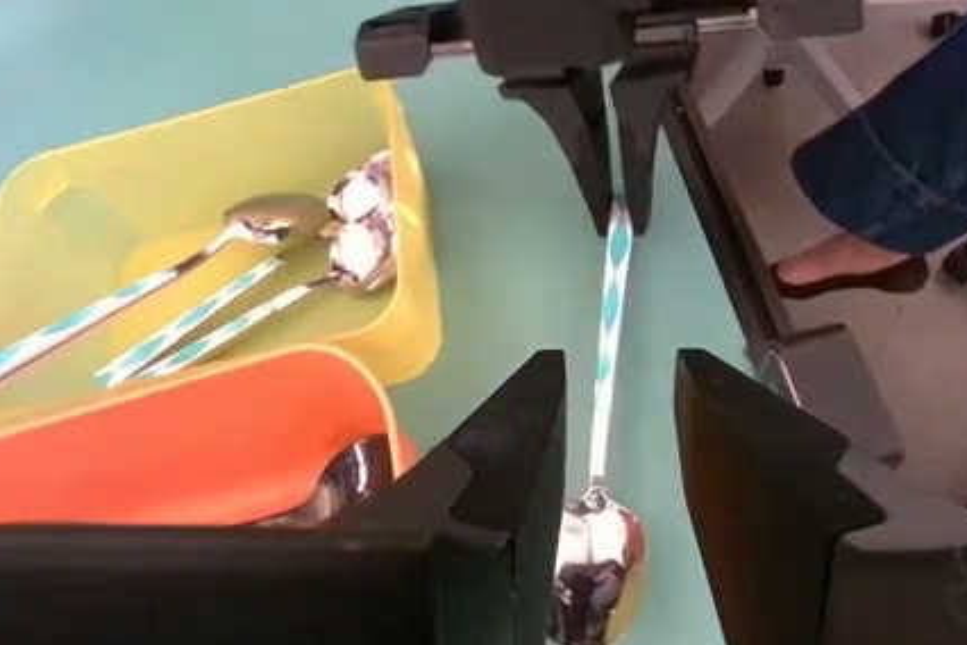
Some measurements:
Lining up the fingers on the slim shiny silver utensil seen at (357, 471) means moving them 0.081 m left and 0.112 m down.
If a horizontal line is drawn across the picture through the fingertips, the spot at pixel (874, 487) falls below it.
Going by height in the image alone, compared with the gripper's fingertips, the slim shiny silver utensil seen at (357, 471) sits lower.
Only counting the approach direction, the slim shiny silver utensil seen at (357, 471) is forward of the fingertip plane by 0.127 m.
